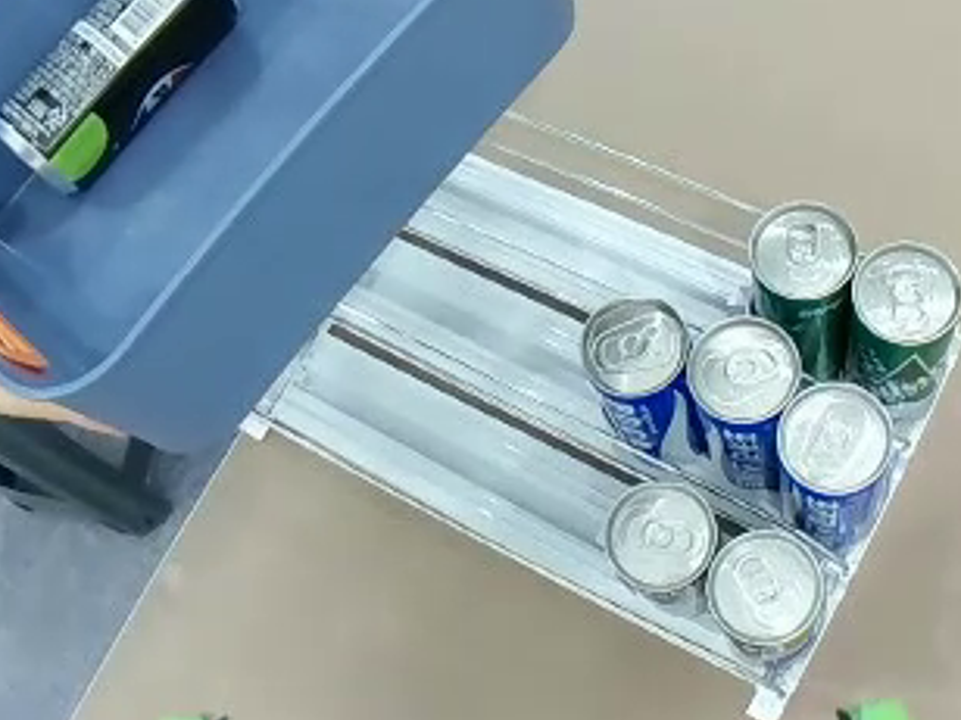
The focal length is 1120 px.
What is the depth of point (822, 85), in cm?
70.0
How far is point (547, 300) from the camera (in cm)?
68.8
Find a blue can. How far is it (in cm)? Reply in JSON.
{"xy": [834, 437], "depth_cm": 48.2}
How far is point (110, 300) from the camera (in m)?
0.460
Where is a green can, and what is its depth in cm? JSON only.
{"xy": [800, 247], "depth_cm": 51.6}
